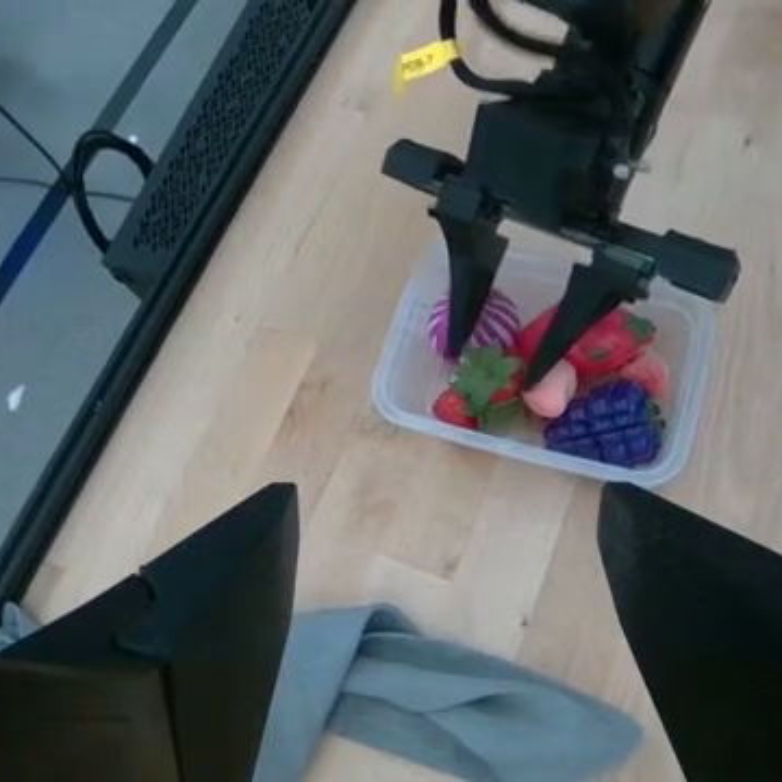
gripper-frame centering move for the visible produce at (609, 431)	0.104 metres to the right / 0.088 metres down
